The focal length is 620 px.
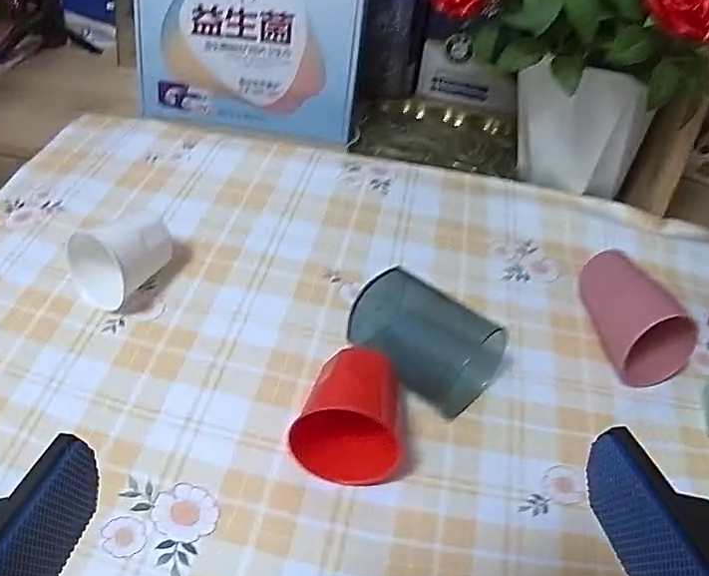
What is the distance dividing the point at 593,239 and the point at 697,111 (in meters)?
0.17

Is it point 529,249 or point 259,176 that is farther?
point 259,176

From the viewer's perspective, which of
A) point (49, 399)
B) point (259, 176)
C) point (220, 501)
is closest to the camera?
point (220, 501)

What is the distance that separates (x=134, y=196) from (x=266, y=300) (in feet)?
0.64

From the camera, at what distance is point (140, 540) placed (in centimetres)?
31.5

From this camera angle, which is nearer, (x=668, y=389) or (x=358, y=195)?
(x=668, y=389)

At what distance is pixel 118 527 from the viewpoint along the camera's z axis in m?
0.32

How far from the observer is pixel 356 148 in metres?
0.73

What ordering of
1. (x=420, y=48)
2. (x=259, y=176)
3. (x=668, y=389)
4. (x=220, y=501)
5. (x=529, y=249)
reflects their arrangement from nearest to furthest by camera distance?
(x=220, y=501), (x=668, y=389), (x=529, y=249), (x=259, y=176), (x=420, y=48)

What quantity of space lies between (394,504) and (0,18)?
3.210ft

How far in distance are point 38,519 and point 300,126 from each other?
2.226ft

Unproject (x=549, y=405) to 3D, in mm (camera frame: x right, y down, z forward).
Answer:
(143, 87, 429)

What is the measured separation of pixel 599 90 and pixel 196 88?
0.47 m

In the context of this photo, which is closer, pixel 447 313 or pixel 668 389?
pixel 447 313

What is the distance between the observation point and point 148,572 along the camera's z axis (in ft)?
0.99

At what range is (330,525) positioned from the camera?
0.34 meters

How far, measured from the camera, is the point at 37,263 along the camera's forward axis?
18.64 inches

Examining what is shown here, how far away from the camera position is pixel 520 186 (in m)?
0.64

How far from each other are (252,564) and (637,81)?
0.51 metres

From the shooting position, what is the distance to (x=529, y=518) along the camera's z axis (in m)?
0.36

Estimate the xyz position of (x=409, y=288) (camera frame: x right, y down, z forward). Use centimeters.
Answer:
(3.7, 0.1, 41.2)

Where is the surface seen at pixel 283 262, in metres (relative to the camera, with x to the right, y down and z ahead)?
(-0.059, -0.022, 0.513)

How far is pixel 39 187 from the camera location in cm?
55.6
